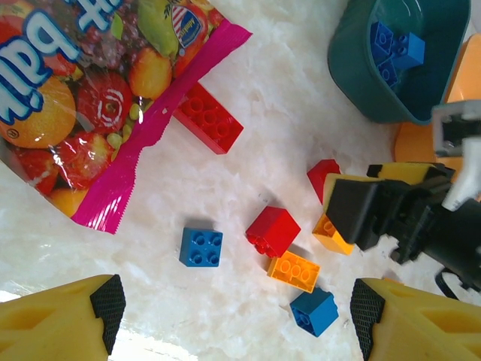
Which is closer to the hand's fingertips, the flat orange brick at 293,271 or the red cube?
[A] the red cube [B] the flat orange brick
A
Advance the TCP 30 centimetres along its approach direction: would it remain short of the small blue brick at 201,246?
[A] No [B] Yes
A
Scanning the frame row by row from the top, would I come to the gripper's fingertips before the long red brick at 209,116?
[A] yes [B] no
B
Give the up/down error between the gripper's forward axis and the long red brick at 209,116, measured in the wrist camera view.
Up 1.0 centimetres
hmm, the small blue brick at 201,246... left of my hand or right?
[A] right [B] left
B
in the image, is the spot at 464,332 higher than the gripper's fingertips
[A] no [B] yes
A
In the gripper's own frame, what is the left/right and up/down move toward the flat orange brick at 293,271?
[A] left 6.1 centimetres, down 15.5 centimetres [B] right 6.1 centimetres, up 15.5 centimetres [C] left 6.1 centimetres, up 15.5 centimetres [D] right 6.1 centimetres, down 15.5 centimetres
D
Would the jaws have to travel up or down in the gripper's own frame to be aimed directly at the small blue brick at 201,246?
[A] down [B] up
A
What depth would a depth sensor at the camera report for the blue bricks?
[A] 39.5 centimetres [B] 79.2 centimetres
A
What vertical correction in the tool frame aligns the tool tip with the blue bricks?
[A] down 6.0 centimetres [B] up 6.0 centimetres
B
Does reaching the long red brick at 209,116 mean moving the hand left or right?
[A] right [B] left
B
